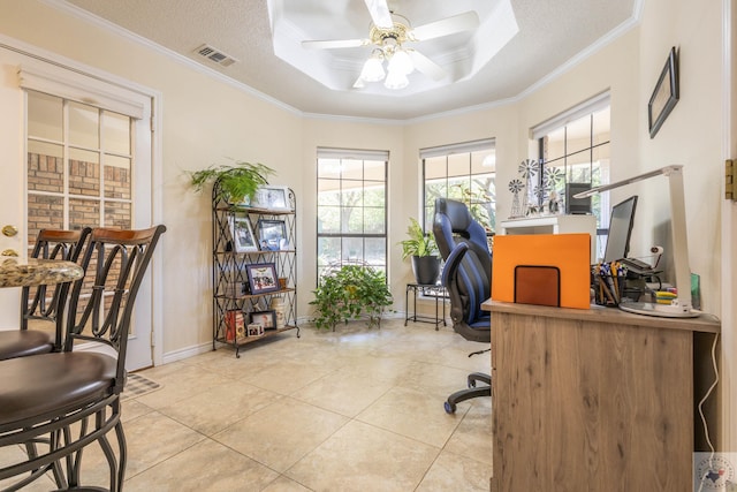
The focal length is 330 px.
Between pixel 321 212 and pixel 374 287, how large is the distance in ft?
3.87

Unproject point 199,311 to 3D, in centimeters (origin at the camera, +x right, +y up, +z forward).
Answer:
(-152, -59, 298)

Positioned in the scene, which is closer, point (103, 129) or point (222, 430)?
point (222, 430)

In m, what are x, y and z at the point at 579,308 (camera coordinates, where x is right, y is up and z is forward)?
(0.71, -0.21, 1.11)

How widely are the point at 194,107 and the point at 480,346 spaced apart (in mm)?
3457

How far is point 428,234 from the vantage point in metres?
4.02

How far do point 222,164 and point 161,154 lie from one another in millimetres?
552

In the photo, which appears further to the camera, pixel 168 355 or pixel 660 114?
pixel 168 355

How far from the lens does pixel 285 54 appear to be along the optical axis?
2.88 meters

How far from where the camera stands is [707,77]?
104 cm

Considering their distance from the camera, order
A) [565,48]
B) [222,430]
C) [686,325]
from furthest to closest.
[565,48] → [222,430] → [686,325]

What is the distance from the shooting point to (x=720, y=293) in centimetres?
95

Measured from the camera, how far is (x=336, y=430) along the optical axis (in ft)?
5.79

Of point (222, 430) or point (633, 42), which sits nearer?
point (222, 430)

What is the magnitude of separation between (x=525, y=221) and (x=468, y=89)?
154cm

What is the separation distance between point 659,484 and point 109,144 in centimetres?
347

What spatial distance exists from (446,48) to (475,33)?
11.3 inches

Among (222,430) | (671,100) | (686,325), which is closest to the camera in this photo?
(686,325)

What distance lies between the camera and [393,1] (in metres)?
2.54

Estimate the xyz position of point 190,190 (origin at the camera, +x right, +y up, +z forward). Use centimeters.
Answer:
(-156, 48, 290)

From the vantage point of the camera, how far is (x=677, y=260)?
1.02m

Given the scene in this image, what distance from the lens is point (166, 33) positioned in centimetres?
251

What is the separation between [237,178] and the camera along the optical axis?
2.82 metres
